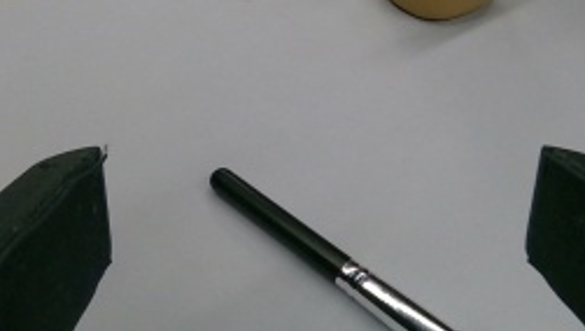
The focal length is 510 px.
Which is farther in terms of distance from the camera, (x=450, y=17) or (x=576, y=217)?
(x=450, y=17)

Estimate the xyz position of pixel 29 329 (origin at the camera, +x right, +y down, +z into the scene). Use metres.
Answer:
(-0.036, 0.023, 0.068)

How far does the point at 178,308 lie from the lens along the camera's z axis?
19.5 centimetres

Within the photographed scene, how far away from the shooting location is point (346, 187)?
0.239 meters

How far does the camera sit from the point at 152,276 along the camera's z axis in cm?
20.3

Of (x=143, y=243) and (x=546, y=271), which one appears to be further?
(x=143, y=243)

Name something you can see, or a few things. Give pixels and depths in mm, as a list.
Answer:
- loose brush [367, 287]: 195 mm

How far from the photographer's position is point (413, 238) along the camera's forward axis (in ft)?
0.729

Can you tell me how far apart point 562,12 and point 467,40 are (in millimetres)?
83

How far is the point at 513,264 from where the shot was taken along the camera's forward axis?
216mm

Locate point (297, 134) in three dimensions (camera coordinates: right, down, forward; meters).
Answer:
(0.002, -0.016, 0.261)

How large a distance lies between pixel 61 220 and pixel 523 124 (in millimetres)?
254

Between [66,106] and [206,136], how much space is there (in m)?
0.081

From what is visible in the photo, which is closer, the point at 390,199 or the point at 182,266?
the point at 182,266

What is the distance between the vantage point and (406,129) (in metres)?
0.266

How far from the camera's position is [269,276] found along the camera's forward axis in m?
0.206

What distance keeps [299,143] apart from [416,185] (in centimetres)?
6.0

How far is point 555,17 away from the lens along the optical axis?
34.6cm
